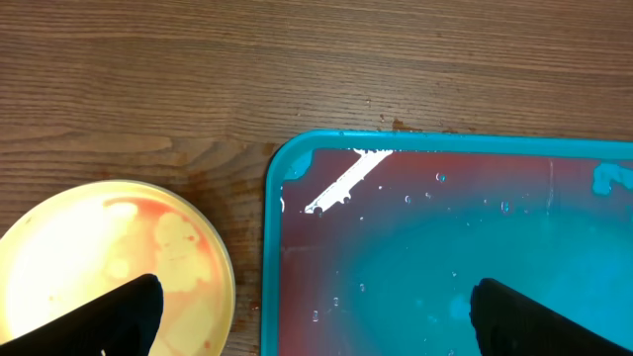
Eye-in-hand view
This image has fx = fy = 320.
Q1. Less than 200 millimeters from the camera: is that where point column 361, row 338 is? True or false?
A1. false

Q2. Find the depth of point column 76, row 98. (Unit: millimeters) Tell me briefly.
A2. Roughly 279 millimeters from the viewpoint.

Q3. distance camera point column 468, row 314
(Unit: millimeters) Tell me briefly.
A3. Maybe 300 millimeters.

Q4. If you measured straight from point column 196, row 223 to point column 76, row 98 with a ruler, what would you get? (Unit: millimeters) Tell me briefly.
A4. It comes to 156 millimeters.

